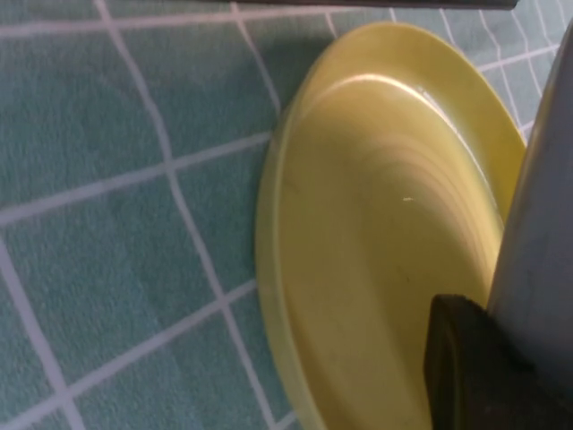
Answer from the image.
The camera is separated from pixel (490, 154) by 29.0 cm.
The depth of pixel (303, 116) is 21.7 cm.
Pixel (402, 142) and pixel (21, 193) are 16.8 cm apart.
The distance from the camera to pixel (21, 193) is 14.5 cm.
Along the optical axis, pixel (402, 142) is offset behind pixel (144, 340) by 10.3 cm.
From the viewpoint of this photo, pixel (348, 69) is 23.6 cm away.
